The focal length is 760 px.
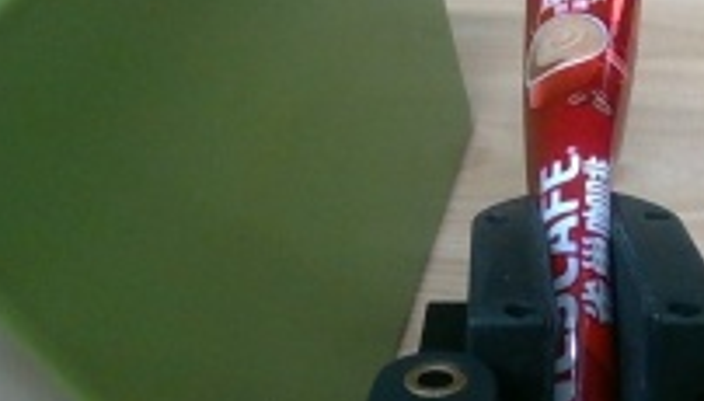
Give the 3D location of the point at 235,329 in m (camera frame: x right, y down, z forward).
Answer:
(-0.018, 0.021, 0.127)

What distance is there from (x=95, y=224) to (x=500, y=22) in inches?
8.08

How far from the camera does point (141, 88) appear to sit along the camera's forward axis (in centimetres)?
10.4

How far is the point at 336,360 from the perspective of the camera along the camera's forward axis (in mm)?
162

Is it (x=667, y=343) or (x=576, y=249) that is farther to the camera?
(x=576, y=249)

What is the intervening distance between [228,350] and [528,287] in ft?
0.198

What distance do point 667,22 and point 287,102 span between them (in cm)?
16.8

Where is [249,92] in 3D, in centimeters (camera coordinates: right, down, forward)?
(-1.6, -1.7, 12.6)

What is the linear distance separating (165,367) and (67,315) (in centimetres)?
2.1

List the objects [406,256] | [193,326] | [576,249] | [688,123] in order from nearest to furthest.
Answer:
[576,249], [193,326], [406,256], [688,123]

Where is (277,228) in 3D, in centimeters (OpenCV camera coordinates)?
(-1.2, 0.5, 13.7)

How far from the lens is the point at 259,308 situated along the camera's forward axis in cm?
13.3

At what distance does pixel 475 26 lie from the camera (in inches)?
10.86

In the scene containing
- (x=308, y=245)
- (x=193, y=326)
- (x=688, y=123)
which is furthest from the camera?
(x=688, y=123)

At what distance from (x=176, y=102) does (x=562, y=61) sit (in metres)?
0.056

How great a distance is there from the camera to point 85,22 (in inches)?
3.76

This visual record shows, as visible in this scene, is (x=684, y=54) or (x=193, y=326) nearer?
(x=193, y=326)

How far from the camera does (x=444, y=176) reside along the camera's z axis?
0.713ft

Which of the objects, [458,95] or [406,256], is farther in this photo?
[458,95]

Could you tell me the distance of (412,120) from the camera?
7.53 inches

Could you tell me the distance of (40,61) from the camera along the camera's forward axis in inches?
3.54

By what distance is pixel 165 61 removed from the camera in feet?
0.354

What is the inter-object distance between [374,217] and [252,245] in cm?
4.9
